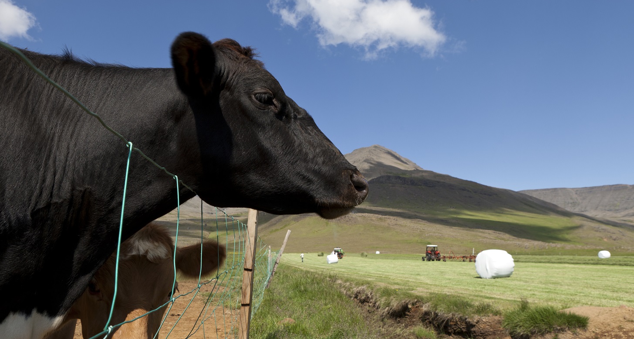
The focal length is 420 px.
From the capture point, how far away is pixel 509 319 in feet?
26.9

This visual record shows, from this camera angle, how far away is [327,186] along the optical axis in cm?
226

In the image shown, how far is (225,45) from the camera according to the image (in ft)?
7.82

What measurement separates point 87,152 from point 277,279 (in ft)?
55.4

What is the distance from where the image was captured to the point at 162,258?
3.35 meters

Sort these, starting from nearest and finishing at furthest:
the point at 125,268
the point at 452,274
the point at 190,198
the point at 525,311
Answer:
the point at 190,198
the point at 125,268
the point at 525,311
the point at 452,274

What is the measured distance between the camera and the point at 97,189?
1794mm

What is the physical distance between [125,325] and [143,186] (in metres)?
1.50

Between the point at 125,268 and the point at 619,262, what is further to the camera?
the point at 619,262

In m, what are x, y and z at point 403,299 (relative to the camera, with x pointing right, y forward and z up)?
(2.35, 11.30, -3.51)

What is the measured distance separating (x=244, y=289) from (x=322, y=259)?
47.5 metres

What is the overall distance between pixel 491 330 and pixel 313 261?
121 feet

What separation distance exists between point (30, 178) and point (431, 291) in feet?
41.9

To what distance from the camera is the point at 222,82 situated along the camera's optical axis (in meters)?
2.11

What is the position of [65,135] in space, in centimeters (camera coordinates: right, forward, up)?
(-109, 181, 15)

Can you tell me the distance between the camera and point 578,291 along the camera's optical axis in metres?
13.0

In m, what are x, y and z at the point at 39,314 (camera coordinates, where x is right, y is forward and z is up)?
(-1.10, 1.66, -0.57)

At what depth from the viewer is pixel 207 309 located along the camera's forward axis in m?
10.3

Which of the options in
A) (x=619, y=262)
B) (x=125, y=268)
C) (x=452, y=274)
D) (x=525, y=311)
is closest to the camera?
(x=125, y=268)

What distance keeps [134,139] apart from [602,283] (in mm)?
18104

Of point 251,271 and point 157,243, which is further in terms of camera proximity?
point 251,271

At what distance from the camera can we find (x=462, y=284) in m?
15.9
